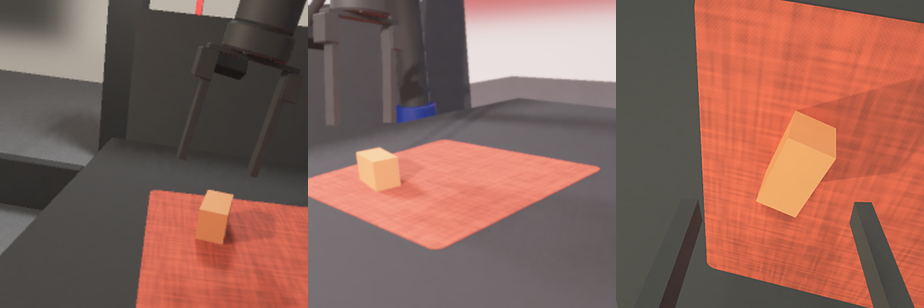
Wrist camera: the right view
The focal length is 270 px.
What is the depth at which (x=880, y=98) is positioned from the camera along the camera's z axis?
0.169 metres

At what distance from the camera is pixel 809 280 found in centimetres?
30.1

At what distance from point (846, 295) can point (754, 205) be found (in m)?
0.161

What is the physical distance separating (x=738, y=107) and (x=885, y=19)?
0.105 m

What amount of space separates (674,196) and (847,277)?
0.652 ft

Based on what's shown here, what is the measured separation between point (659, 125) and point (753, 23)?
0.369ft

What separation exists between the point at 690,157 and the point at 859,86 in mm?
147

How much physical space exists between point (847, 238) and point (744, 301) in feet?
0.643

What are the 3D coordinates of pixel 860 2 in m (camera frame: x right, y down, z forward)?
(0.048, -0.080, 0.143)

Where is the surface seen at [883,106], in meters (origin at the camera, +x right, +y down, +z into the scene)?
(0.072, -0.030, 0.171)

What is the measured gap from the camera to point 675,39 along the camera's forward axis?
0.174 m

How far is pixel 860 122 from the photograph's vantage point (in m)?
0.181

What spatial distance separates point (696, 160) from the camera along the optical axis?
0.760ft

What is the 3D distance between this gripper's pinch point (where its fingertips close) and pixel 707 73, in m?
0.105

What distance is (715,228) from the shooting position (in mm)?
281

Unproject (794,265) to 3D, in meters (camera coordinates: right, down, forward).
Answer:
(0.027, 0.121, 0.291)

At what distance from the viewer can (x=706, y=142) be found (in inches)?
8.54

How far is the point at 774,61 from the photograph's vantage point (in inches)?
6.64

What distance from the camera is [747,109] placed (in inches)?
7.57
